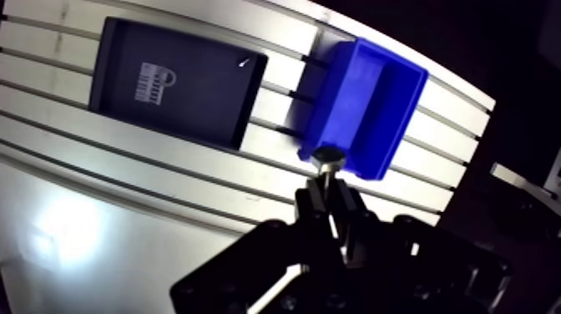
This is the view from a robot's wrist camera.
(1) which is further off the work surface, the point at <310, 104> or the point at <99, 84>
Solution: the point at <99, 84>
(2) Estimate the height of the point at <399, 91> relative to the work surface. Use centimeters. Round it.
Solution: 4 cm
